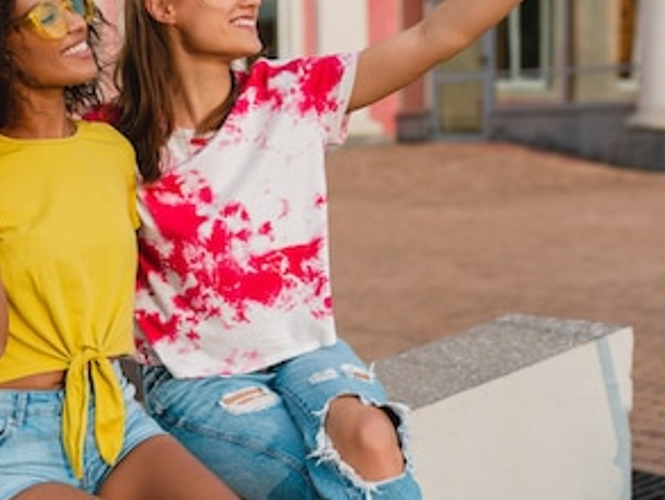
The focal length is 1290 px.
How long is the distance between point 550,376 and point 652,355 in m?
3.27

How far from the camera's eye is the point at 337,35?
18.9 meters

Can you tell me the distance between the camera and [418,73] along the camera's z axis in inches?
108

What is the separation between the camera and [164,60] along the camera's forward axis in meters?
2.72

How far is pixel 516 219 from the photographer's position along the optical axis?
12.6 m

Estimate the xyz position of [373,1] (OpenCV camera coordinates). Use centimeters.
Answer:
(61, -377, 1971)

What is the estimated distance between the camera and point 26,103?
2517 millimetres

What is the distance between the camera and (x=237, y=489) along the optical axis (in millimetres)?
2427

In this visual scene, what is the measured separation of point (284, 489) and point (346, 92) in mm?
868

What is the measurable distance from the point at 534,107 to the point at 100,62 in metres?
18.4

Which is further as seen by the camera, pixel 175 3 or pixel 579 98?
pixel 579 98

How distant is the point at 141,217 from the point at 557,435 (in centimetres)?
125

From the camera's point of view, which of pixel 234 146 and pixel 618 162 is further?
pixel 618 162

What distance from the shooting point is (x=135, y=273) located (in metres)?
2.52

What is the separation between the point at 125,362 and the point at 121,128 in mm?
998

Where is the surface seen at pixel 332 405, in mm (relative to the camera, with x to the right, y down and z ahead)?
(-1, 286, 2372)

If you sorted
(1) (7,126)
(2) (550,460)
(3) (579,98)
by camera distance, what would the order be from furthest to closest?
(3) (579,98) → (2) (550,460) → (1) (7,126)

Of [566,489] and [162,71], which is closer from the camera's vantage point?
[162,71]

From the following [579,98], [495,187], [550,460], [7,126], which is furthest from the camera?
[579,98]

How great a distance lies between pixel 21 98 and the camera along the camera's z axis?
2.52 metres

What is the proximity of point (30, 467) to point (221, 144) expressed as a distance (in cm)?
79

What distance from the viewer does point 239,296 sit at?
2.57 meters

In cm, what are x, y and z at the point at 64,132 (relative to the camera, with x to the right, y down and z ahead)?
(-54, -24, 257)
